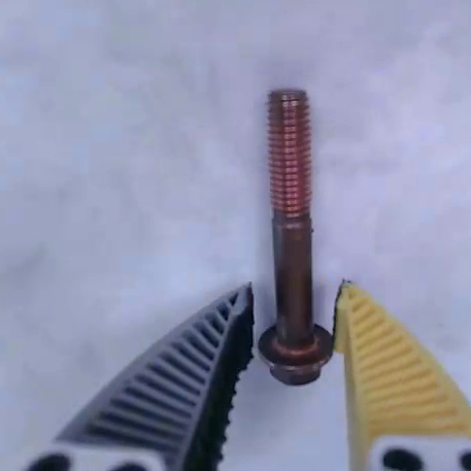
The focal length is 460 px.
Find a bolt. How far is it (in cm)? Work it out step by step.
Pixel: (293, 214)
Endpoints: (295, 90), (295, 385)
Apparent size = 385 - 90 = 295 px
Actual size ≈ 7.6 cm
Depth = focal length · actual size / apparent size = 460 · 7.6 / 295 = 11.9 cm
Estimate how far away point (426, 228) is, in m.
0.13
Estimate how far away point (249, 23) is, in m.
0.10
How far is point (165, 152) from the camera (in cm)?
11.3
